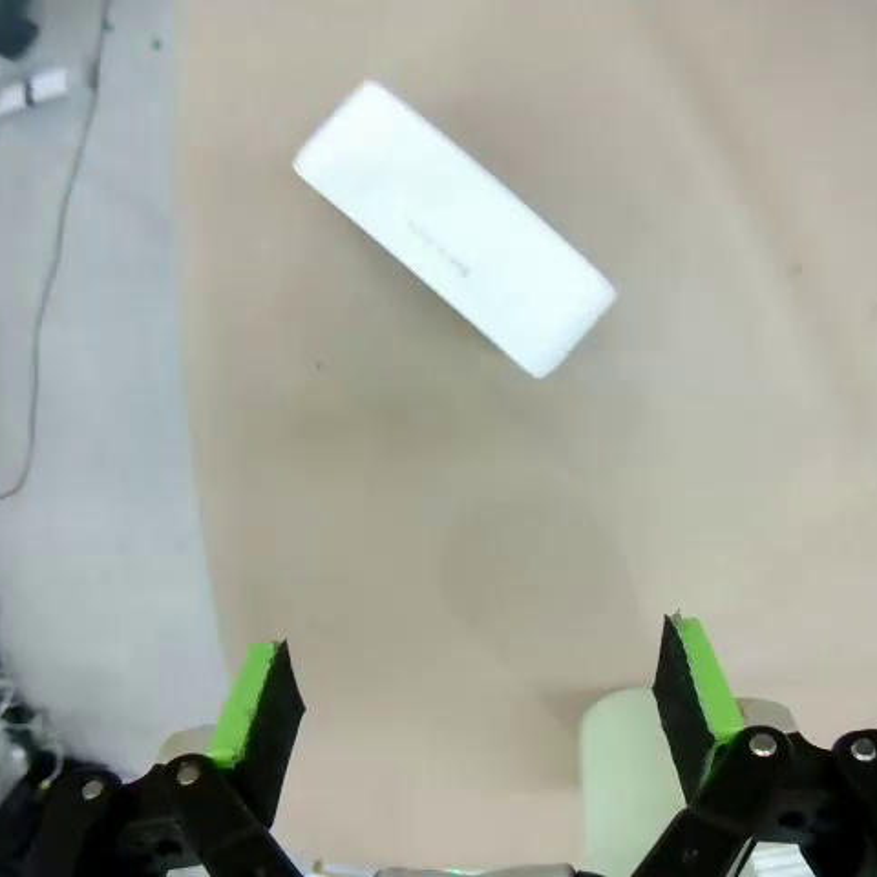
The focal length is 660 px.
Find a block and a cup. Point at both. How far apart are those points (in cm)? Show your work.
Block: at (454, 231), depth ≈ 24.1 cm
Cup: at (642, 733), depth ≈ 32.6 cm
Difference in the image plane ≈ 26.2 cm
Depth difference = 32.6 − 24.1 = 8.5 cm
Straight-line distance = √(difference in the image plane² + depth difference²) = √(26.2² + 8.5²) = 27.5 cm
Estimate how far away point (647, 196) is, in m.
0.296
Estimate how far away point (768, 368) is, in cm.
31.1
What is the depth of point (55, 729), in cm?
168.6
